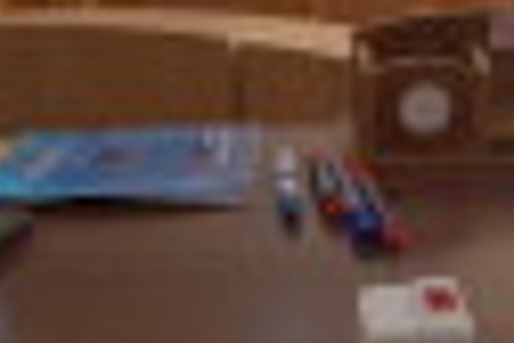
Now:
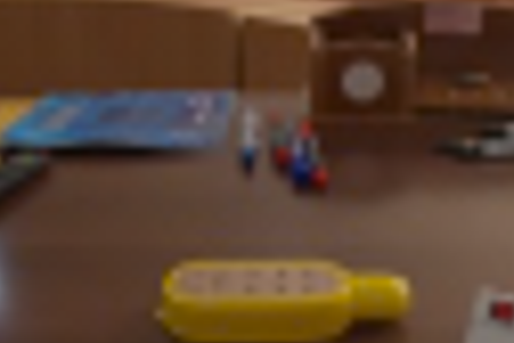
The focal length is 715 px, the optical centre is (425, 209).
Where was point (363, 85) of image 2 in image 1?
[425, 115]
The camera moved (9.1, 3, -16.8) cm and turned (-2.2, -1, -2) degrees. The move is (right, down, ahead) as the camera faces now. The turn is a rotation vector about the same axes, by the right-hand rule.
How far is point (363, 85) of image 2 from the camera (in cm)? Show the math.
Same point in image 1: (425, 115)
Lens distortion: small
With the camera's turn undone = (425, 115) rotated by (2.2, 1, 2) degrees = (441, 87)
Disparity in x = 441 - 363 = 78 px
Pixels from centre = 441 - 425 = 16 px
Depth = (focal length · move right - pixels from centre · move ahead) / disparity = (715 · 9.1 - 16 · (-16.8)) / 78 = (6506.5 - (-268.8)) / 78 = 6775.3 / 78 = 86.9 cm
